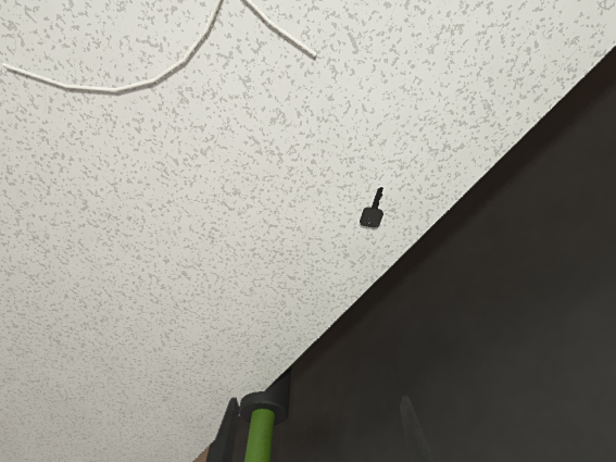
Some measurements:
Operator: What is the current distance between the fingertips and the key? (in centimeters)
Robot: My estimate: 27.8 centimetres.
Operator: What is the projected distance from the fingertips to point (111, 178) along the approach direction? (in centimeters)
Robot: I'd say 26.8 centimetres.
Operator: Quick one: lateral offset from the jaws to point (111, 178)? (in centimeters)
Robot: Best guess: 21.4 centimetres to the left.
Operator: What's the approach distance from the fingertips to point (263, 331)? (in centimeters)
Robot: Around 26.4 centimetres forward.
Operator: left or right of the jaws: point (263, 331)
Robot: I'd say left.
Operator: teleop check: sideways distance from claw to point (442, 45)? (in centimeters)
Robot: Should be 10.4 centimetres to the right.
